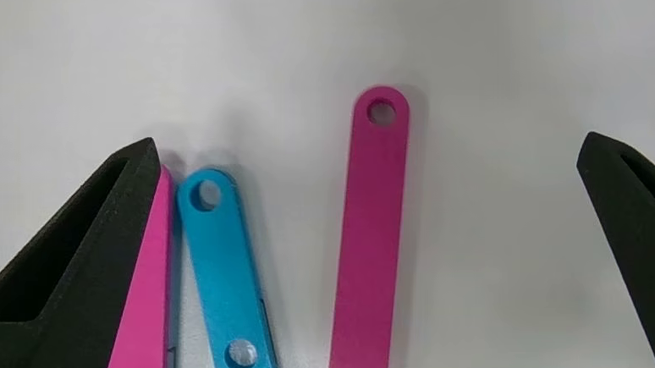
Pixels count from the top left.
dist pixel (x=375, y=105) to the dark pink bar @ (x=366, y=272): 5 centimetres
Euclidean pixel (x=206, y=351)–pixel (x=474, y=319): 9 centimetres
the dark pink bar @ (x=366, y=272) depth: 17 centimetres
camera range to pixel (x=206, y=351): 18 centimetres
